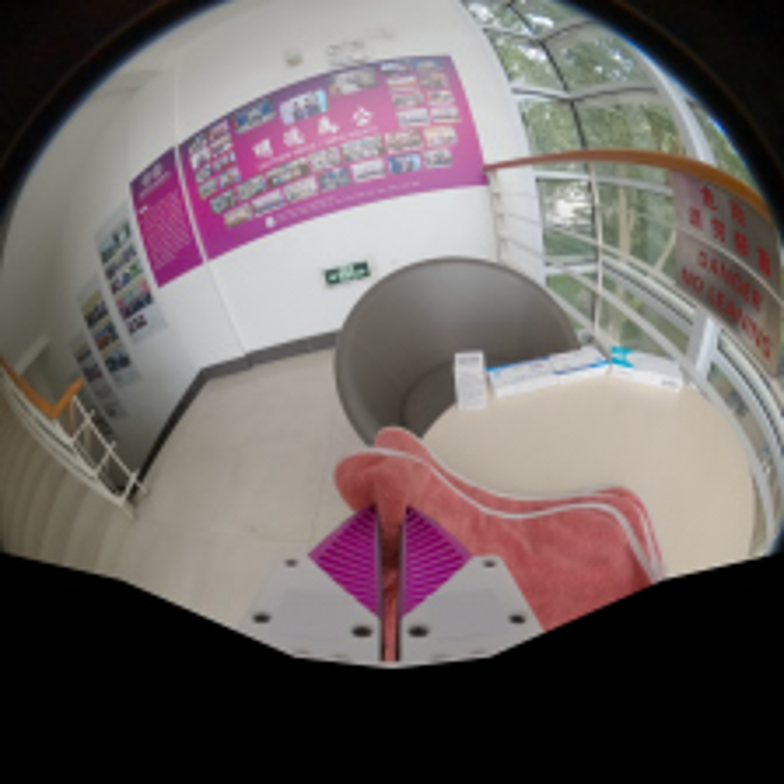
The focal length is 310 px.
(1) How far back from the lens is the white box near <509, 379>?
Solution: 0.461 metres
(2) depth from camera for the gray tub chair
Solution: 1.018 metres
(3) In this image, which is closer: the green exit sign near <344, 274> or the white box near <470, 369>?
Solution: The white box
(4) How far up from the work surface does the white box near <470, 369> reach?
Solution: 0.073 metres
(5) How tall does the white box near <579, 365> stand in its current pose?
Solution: 0.018 metres
